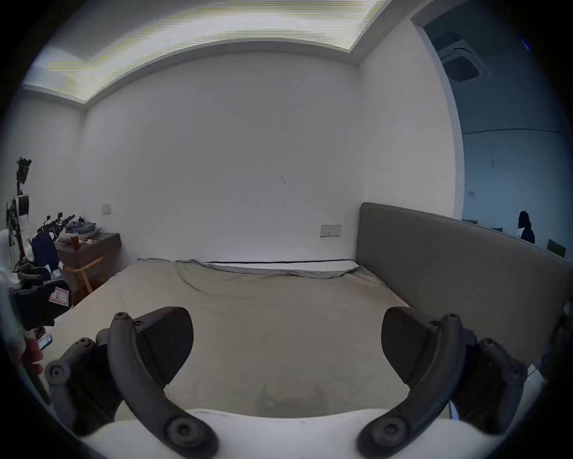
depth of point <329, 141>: 110.5 cm.
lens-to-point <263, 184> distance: 115.5 cm.
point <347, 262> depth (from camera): 131.4 cm.
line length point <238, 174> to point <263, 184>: 18.7 cm.
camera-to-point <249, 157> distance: 109.9 cm.
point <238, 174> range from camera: 112.3 cm.
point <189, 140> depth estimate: 102.3 cm.
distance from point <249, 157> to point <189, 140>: 49.3 cm.
